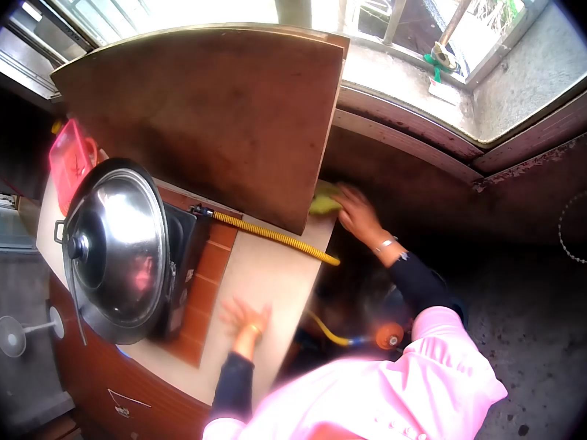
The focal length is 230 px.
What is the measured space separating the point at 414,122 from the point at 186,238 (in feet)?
1.59

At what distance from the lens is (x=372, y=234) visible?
44.5 cm

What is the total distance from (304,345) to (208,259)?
808mm

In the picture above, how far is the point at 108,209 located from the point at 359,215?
0.55 meters

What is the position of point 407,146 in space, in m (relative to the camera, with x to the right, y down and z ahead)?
(0.174, -0.112, 0.299)

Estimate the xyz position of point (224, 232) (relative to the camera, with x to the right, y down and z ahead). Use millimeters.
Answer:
(-178, 31, 568)

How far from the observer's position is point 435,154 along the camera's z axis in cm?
28.1

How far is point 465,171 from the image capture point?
278 mm

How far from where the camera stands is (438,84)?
0.34 meters

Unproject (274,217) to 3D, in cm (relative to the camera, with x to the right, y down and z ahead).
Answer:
(-4.6, -0.7, 54.6)

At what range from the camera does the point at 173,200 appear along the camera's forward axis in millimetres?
588

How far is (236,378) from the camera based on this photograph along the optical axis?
0.34 m

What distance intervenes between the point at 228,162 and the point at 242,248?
10.32 inches

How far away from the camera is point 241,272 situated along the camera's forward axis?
0.57m

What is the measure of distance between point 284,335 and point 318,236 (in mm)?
271

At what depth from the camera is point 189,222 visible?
1.534ft

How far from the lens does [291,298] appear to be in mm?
543
